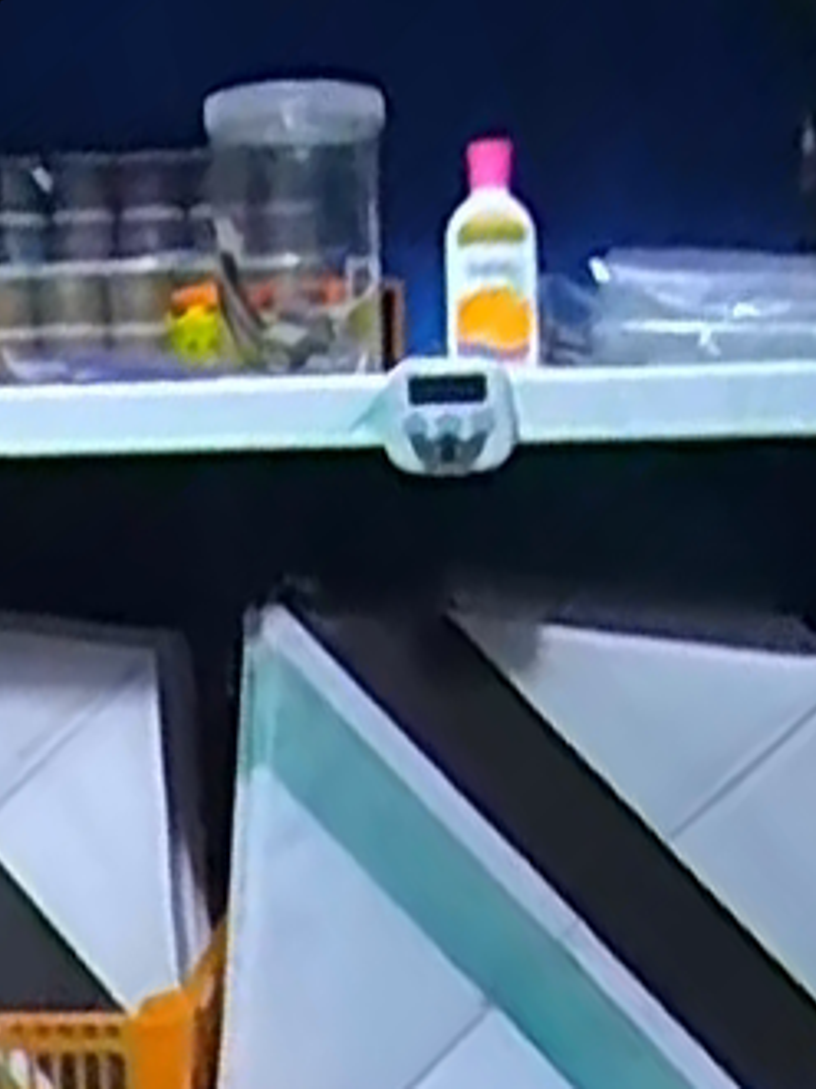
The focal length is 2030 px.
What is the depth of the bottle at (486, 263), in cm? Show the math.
Edge pixels: (488, 136), (493, 359)
Real size: about 12.3 cm
Size in the image = sqrt((493 - 488)^2 + (359 - 136)^2) = 223 px
Distance = focal length * real size / size in the image = 2030 * 12.3 / 223 = 112.0 cm
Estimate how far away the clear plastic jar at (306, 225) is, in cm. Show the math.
Edge pixels: (294, 79), (294, 373)
Real size: about 16.2 cm
Size in the image = 373 - 79 = 294 px
Distance = focal length * real size / size in the image = 2030 * 16.2 / 294 = 111.9 cm
